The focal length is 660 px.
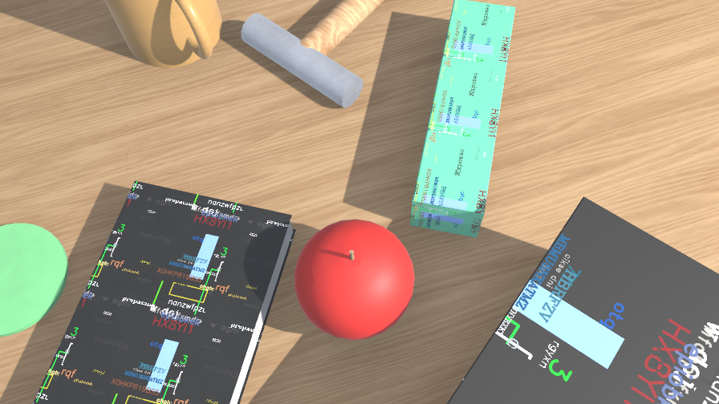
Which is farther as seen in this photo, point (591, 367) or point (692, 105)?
point (692, 105)

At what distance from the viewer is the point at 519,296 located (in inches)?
14.63

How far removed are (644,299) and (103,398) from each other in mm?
328

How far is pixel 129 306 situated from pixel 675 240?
1.256 feet

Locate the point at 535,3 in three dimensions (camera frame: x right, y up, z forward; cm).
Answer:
(15.4, 17.4, 58.0)

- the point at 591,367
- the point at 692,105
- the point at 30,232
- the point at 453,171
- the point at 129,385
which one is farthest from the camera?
the point at 692,105

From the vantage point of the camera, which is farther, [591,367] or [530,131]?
[530,131]

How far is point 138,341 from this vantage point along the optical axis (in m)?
0.428

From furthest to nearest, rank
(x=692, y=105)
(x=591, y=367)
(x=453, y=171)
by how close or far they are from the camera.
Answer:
(x=692, y=105) → (x=453, y=171) → (x=591, y=367)

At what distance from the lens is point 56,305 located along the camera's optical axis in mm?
468

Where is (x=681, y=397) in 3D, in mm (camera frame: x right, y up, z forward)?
(167, -102, 344)

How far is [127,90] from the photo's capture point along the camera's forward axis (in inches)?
21.69

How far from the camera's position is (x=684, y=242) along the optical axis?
0.475m

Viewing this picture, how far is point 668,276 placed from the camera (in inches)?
14.72

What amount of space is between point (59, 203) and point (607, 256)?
392 millimetres

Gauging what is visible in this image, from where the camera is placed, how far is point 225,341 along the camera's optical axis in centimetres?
42.6

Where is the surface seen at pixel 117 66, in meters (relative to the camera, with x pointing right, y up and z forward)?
(-0.205, 0.115, 0.562)

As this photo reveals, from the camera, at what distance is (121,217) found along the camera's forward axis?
0.469 meters

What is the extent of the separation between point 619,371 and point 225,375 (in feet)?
0.760

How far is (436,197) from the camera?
0.451 m

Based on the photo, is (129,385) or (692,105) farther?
(692,105)

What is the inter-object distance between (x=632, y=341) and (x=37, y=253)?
15.88 inches

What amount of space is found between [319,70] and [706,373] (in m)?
0.337
